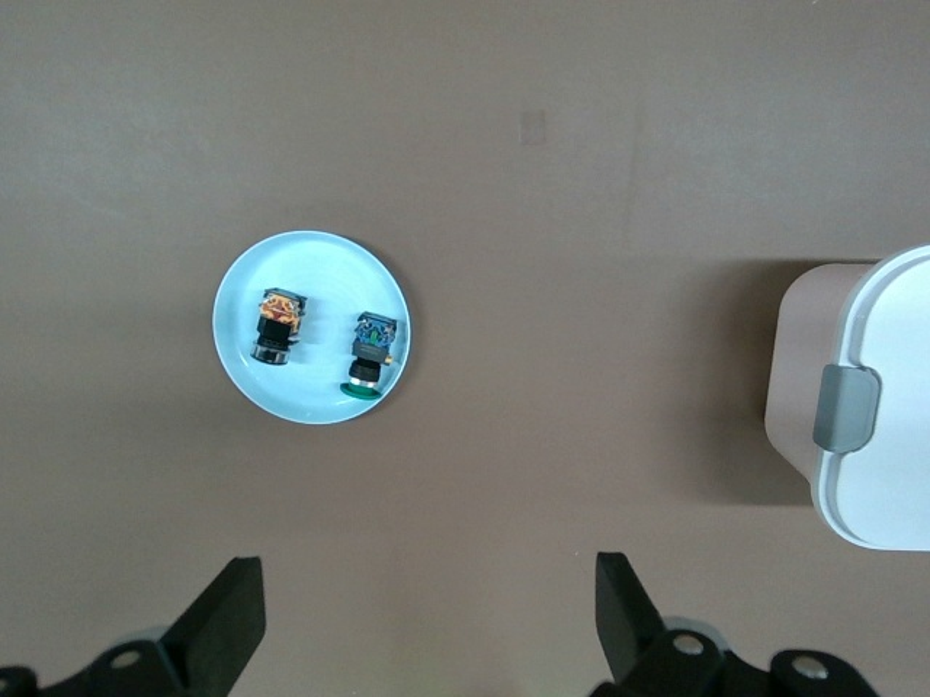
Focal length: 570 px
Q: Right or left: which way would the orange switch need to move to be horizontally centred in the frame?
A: Right
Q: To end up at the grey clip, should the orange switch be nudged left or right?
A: Right
